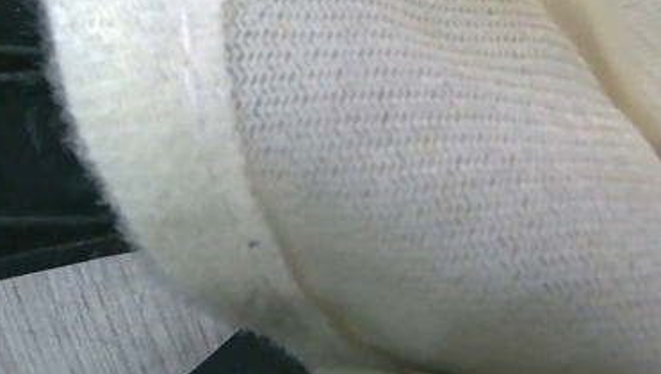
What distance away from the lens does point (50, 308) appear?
0.176 meters

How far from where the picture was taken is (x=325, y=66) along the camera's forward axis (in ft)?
0.228

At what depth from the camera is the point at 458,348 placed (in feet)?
0.255

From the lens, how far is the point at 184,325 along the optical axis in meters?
0.177

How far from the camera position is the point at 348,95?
2.76 inches

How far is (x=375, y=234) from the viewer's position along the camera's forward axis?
0.072 meters
